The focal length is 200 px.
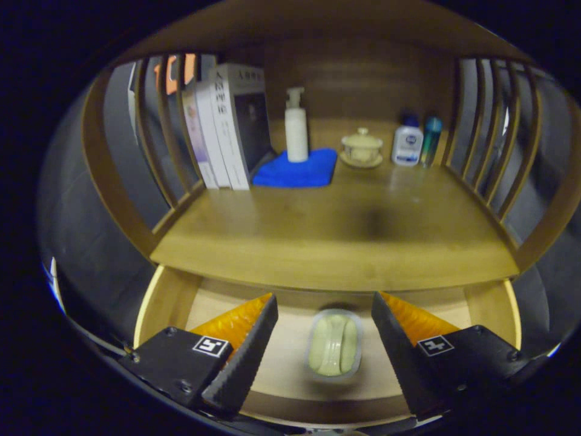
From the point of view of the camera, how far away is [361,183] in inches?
12.49

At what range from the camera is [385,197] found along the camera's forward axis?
273mm

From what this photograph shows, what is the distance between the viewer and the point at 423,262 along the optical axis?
0.553 ft

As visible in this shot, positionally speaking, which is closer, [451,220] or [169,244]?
[451,220]

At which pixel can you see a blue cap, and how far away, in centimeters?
[411, 121], 28.4 centimeters

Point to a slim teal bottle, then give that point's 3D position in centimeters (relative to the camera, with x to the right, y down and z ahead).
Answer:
(431, 141), at (29.2, -19.6, 30.6)

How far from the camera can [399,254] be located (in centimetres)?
18.5

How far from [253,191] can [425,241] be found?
0.282 meters

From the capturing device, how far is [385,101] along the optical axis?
29.3cm

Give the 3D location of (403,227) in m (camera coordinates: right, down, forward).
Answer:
(0.141, 0.014, 0.217)

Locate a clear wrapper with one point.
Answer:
[333, 345]

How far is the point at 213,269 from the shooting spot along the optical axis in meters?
0.208

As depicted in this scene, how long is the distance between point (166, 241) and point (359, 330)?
12.42 inches

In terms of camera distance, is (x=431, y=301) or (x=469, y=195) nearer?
(x=431, y=301)

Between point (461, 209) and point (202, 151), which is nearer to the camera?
point (461, 209)

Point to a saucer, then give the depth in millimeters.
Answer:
(361, 165), 346 millimeters

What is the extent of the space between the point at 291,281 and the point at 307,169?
9.67 inches

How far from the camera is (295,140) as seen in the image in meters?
0.367

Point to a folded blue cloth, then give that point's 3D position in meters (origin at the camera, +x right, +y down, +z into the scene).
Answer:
[297,169], at (0.011, -0.104, 0.356)

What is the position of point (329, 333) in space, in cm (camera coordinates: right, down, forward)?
(4.1, 16.8, 20.2)

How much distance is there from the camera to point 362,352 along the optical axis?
7.28 inches

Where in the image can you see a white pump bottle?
(296, 125)

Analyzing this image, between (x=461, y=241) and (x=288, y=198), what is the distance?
261 mm
